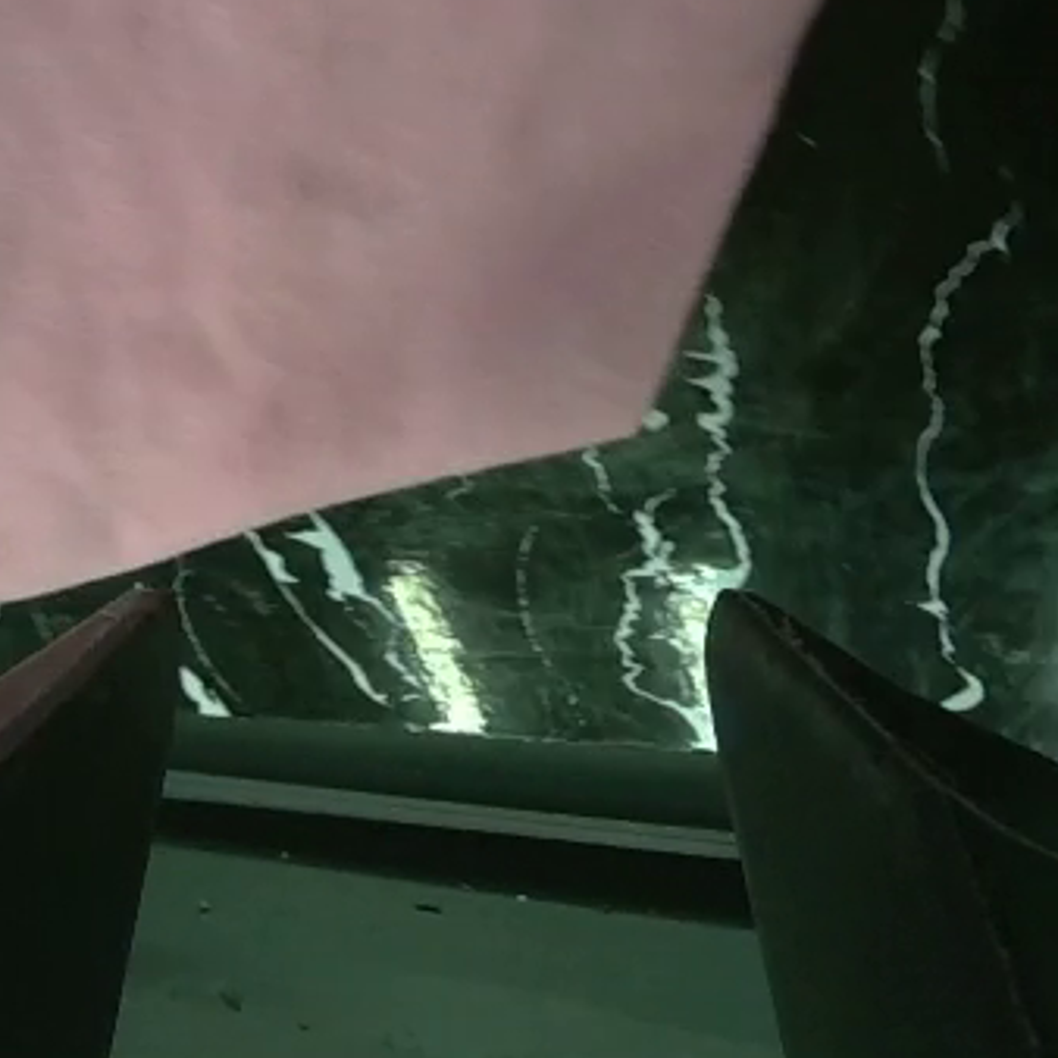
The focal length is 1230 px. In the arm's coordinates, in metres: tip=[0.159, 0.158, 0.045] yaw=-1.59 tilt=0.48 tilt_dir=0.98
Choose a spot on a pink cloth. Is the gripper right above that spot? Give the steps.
Pink cloth: at (117, 136)
Spot straight below the gripper: (544, 464)
Error right in the picture: about -0.056 m
Error up in the picture: about 0.045 m
Picture right, in the arm's axes = (cos(yaw), sin(yaw)) = (cos(-1.59), sin(-1.59)) = (-0.019, -1.000)
Picture up, in the arm's axes = (-sin(yaw), cos(yaw)) = (1.000, -0.019)
Move = error right * picture right + error up * picture up = -0.056 * (-0.019, -1.000) + 0.045 * (1.000, -0.019) = (0.046, 0.055) m
Goal = tip + move = (0.159, 0.158) + (0.046, 0.055) = (0.205, 0.213) m
Length of the move = sqrt(0.046^2 + 0.055^2) = 0.072 m
Lined up (within 0.02 m)? 0.072 >= 0.02, so no
